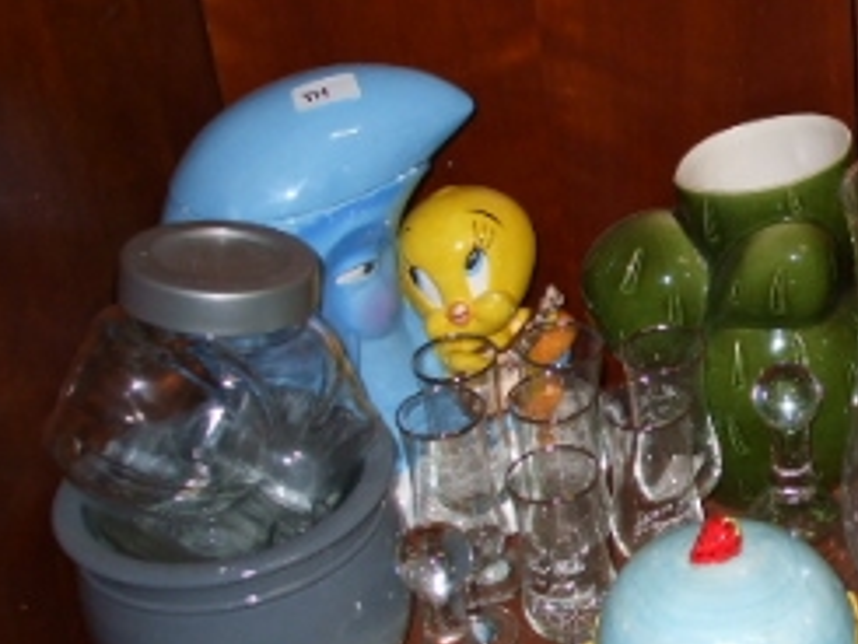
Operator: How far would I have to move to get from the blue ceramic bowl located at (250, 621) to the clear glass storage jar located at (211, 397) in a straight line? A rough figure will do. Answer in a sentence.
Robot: The 3D distance between the blue ceramic bowl located at (250, 621) and the clear glass storage jar located at (211, 397) comes to 0.1 meters.
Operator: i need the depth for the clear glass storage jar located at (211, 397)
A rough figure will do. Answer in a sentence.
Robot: The clear glass storage jar located at (211, 397) sits 1.5 meters from the camera.
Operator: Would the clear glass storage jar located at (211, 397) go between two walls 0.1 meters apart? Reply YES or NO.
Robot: NO.
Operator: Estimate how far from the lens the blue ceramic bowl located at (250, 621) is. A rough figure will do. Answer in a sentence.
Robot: As far as I can tell, the blue ceramic bowl located at (250, 621) is 1.5 meters from the camera.
